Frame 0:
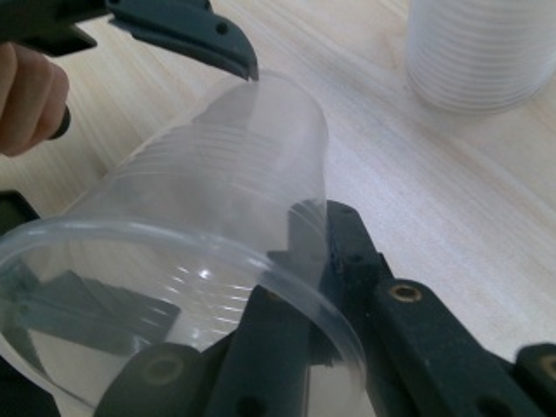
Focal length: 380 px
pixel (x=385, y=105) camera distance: 194 millimeters
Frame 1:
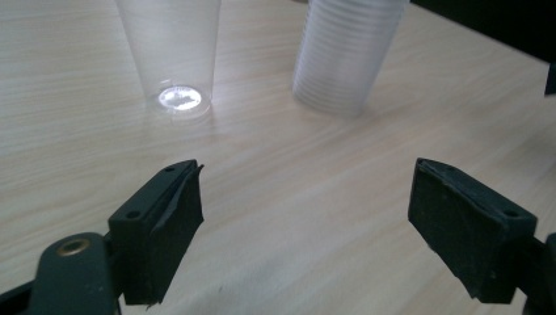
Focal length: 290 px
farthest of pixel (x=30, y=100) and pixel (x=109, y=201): pixel (x=30, y=100)
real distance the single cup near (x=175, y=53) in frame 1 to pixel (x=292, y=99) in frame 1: 112 millimeters
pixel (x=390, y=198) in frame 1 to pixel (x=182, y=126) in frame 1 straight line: 155 millimeters
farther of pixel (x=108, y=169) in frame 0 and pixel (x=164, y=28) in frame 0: pixel (x=108, y=169) in frame 0
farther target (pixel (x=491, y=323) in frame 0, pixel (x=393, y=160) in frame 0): pixel (x=393, y=160) in frame 0
